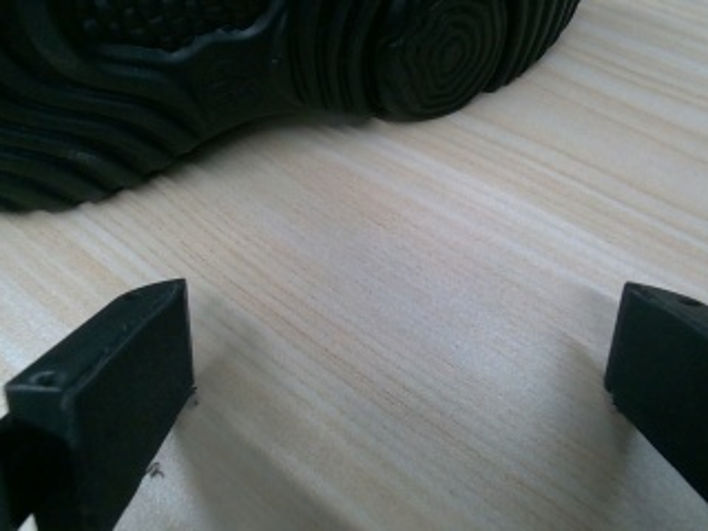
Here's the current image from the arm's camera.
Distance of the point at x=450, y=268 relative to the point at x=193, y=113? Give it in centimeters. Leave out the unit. 7
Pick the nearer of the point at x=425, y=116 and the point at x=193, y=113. point at x=193, y=113
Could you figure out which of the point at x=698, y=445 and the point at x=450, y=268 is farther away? point at x=450, y=268
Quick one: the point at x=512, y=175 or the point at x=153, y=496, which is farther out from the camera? point at x=512, y=175
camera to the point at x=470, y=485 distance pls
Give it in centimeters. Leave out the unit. 9
